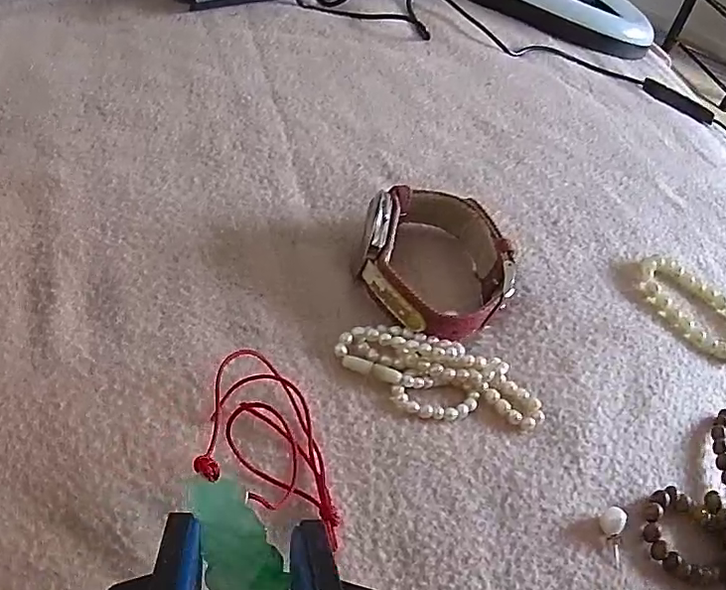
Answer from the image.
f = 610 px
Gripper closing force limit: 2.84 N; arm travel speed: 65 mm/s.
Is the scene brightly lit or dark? Brightly lit
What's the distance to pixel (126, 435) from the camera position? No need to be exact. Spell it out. fifteen centimetres
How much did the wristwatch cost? Can't tell from the photo.
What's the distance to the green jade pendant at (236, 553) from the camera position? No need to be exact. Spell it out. ten centimetres
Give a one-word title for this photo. Jewelry
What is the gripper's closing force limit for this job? 2.84 N
